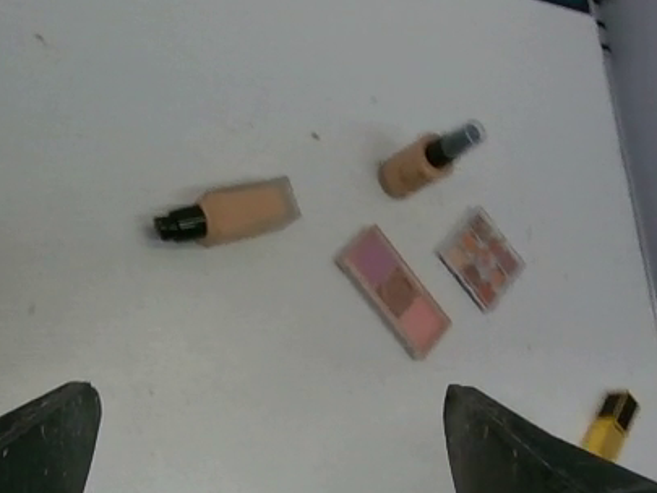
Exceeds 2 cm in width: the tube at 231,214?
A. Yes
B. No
A. Yes
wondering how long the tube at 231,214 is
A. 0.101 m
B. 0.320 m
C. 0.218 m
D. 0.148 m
A. 0.101 m
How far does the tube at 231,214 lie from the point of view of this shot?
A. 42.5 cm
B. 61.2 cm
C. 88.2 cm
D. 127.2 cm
A. 42.5 cm
